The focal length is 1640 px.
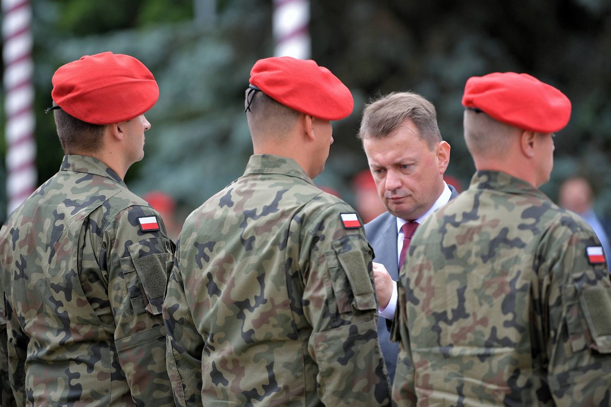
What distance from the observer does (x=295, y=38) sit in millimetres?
13648

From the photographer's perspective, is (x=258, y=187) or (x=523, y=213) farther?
(x=258, y=187)

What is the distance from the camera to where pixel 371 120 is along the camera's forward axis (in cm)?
769

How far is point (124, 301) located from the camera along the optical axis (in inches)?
245

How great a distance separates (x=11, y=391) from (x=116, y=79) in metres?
1.57

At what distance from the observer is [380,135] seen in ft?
24.8

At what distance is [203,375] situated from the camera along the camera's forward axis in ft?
19.8

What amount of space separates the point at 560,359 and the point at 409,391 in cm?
77

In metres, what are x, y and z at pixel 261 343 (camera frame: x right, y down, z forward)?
(-0.15, 0.49, 5.71)

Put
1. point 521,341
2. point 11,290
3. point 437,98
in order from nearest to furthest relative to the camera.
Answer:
point 521,341
point 11,290
point 437,98

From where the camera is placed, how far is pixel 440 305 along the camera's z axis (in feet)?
17.2

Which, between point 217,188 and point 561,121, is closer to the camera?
point 561,121

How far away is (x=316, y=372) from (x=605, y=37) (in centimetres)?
1484

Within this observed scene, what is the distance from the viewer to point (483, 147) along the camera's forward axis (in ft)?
17.5

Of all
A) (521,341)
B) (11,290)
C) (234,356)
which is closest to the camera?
(521,341)

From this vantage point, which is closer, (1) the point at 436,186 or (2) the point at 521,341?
(2) the point at 521,341

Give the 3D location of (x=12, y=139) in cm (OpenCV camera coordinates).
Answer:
(-300, -66, 1677)

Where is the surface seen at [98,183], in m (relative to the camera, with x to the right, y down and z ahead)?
(-0.84, -0.08, 6.66)

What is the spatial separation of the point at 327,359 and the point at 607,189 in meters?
14.8

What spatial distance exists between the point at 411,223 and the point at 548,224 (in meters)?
2.70

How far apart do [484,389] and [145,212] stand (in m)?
1.95

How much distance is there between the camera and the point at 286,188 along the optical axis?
19.3 feet

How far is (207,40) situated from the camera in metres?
22.5
